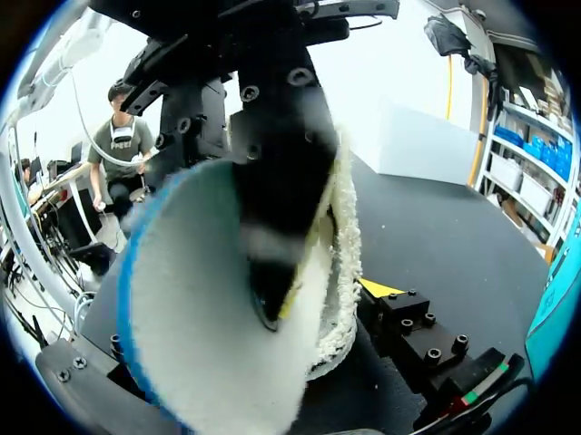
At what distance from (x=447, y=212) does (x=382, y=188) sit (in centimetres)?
11.6

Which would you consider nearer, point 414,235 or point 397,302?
point 397,302

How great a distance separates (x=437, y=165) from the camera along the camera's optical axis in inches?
12.58

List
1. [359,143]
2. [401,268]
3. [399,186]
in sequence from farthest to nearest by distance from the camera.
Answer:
[359,143], [399,186], [401,268]

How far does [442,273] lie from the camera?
0.131 metres

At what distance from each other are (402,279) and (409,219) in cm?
10.5

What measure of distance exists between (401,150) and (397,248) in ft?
0.786

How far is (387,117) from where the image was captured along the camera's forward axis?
0.911ft

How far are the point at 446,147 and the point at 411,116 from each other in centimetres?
12.0

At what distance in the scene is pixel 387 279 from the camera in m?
0.134

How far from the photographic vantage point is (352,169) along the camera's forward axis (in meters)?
0.353

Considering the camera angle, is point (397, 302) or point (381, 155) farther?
point (381, 155)

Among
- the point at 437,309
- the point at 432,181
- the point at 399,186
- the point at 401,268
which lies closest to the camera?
the point at 437,309

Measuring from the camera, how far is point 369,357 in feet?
0.273

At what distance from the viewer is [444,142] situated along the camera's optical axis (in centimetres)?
29.0

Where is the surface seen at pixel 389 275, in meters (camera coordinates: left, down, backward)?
(-0.081, 0.050, -0.138)

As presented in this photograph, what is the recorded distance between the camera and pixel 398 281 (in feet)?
0.430

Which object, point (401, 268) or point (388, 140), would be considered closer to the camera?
point (401, 268)

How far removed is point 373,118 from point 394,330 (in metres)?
0.385

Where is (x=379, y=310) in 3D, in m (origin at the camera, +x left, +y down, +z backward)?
(-0.041, 0.045, -0.076)

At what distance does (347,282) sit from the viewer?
0.254ft

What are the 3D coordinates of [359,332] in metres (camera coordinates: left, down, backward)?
(-0.043, 0.074, -0.099)

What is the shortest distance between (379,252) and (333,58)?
141.0 centimetres
